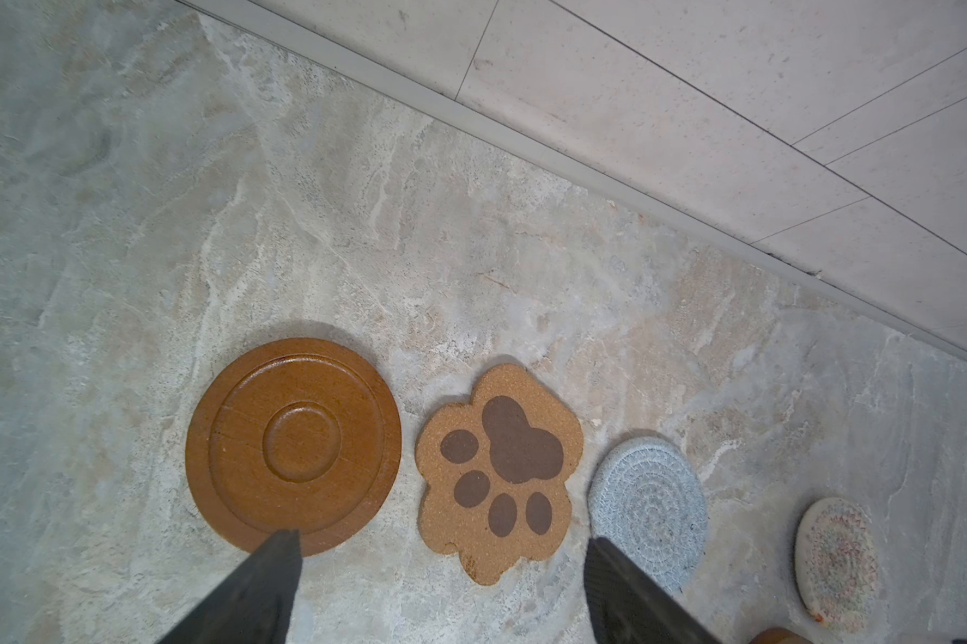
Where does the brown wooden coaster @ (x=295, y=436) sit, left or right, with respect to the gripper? Left.
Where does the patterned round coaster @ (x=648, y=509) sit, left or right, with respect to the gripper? Right.
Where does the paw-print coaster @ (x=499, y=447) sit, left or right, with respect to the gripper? Right.
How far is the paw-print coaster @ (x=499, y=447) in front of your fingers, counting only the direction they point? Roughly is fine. 12 cm.
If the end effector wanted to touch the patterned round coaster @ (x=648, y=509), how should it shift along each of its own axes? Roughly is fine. Right by 15 cm; down by 14 cm; forward by 12 cm.
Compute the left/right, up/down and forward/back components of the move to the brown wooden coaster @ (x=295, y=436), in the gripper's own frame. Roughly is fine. Left by 8 cm; down by 5 cm; forward by 9 cm.
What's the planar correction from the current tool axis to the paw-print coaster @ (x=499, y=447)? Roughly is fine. Right by 3 cm; down by 8 cm.
